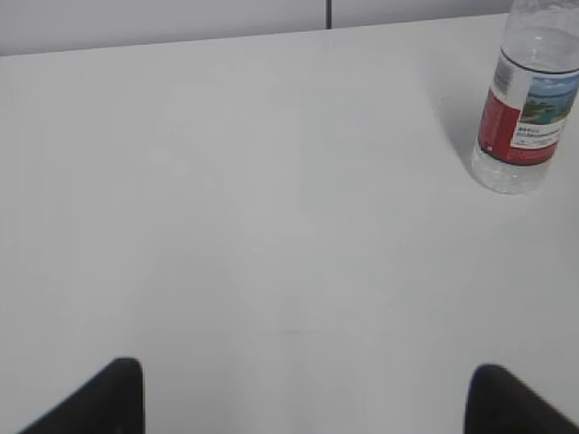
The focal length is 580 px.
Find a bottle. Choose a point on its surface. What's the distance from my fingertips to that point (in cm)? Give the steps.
Where the fingertips would meet: at (312, 406), depth ≈ 12.0 cm
Bottle: at (532, 96), depth ≈ 41.9 cm
Ahead = object depth − fingertip depth = 41.9 − 12.0 = 29.9 cm
Right of the fingertips ≈ 16.4 cm
Down from the fingertips ≈ -13.5 cm
Straight-line distance = √(ahead² + right² + down²) = √(29.9² + 16.4² + (-13.5)²) = 36.7 cm
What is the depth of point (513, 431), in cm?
9.7
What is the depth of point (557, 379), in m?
0.38
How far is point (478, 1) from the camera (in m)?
0.72
